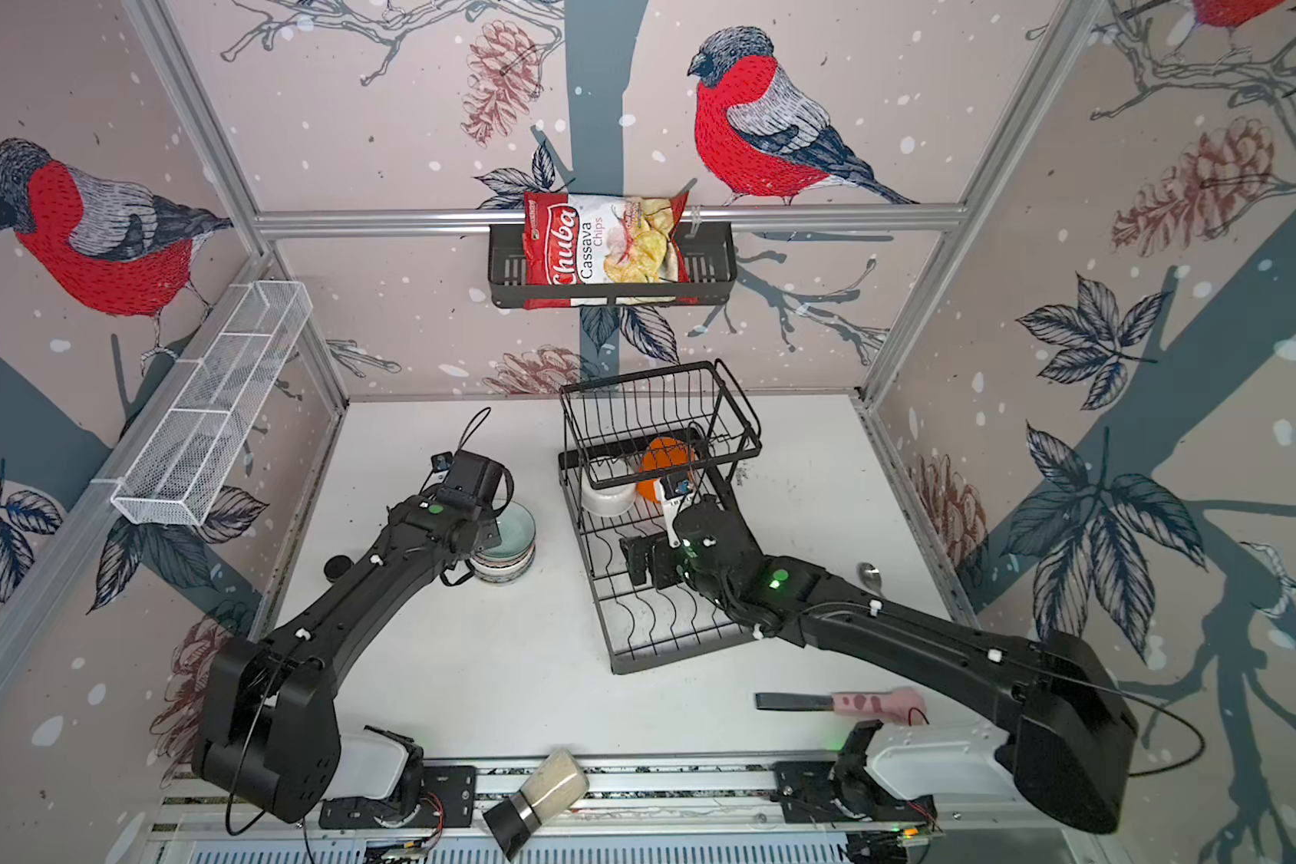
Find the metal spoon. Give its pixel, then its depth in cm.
(870, 575), 94.1 cm
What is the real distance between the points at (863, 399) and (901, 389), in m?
0.094
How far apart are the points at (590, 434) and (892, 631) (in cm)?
51.4
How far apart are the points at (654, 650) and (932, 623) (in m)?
0.436
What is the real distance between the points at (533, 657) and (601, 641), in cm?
10.9
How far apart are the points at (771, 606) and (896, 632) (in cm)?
11.6
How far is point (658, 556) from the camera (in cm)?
71.4
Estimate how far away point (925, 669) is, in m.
0.480
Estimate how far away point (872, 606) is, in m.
0.520
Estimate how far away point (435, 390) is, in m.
1.261
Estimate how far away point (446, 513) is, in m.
0.609
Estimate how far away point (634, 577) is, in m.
0.740
